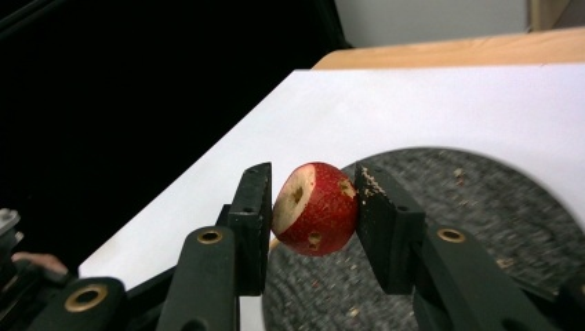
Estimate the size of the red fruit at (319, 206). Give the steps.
True size: about 2.9 cm
Endpoints: (291, 248), (342, 173)
Size in the image = sqrt((342 - 291)^2 + (248 - 173)^2) = 91 px
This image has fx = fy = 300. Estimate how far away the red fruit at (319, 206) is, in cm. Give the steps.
Distance = focal length * true size / size in the image = 300 * 2.9 / 91 = 9.6 cm
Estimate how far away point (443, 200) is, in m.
0.226
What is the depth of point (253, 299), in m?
0.266
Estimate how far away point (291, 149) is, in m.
0.404
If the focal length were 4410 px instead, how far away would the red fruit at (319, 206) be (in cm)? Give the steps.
Distance = focal length * true size / size in the image = 4410 * 2.9 / 91 = 140.5 cm
